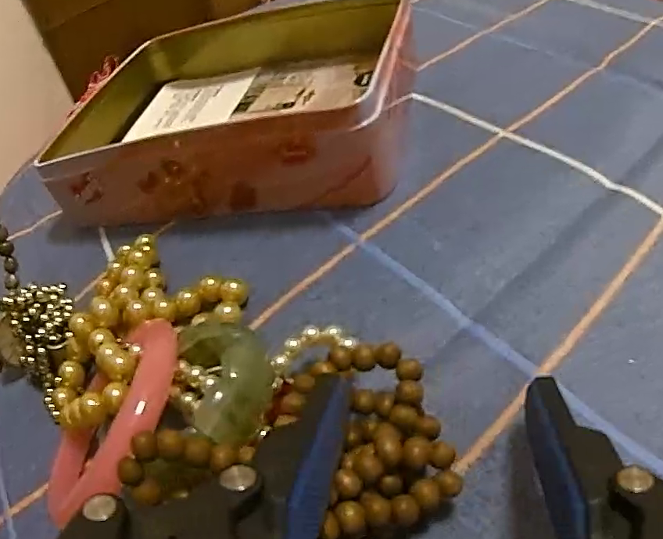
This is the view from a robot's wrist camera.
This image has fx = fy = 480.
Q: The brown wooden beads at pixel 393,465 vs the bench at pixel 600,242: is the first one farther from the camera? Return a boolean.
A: False
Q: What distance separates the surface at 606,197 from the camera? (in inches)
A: About 6.8 inches.
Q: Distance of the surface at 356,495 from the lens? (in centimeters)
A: About 10.8 centimeters.
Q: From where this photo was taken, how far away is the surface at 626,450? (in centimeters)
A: About 10.9 centimeters.
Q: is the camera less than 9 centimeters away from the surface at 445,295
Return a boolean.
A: False
